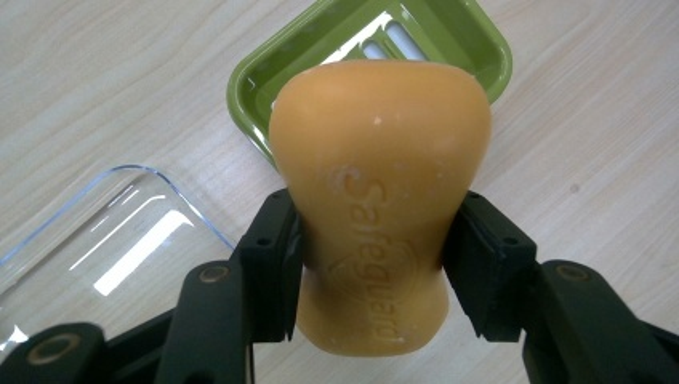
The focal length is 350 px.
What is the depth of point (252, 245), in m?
0.07
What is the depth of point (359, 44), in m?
0.19
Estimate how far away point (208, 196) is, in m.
0.19
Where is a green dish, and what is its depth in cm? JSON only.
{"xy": [442, 31], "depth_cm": 19.2}
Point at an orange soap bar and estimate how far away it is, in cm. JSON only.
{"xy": [380, 125], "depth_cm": 6.9}
